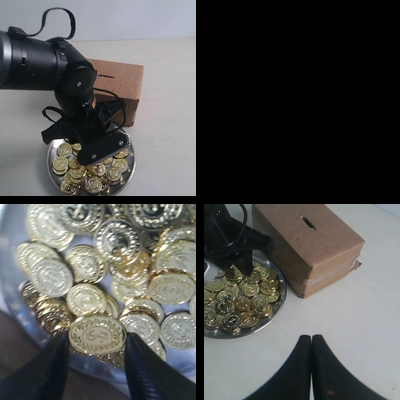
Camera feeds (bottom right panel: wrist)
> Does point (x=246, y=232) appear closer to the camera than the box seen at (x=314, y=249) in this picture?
Yes.
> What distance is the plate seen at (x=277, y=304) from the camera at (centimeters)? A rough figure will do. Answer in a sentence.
The estimated depth of the plate seen at (x=277, y=304) from the camera is 39 cm.
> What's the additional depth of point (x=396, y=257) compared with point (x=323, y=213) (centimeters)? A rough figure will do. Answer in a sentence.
Depth-wise, point (x=396, y=257) exceeds point (x=323, y=213) by 11 cm.
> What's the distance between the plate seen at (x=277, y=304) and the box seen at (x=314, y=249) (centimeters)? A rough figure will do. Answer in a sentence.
Between the plate seen at (x=277, y=304) and the box seen at (x=314, y=249), the distance is 13 cm.
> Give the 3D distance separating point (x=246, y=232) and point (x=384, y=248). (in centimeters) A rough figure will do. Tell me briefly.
Straight-line distance, point (x=246, y=232) to point (x=384, y=248): 39 cm.
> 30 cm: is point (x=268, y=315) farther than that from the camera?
Yes.
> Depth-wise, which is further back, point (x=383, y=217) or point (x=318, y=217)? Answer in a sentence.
Of point (x=383, y=217) and point (x=318, y=217), the one sitting further away is point (x=383, y=217).
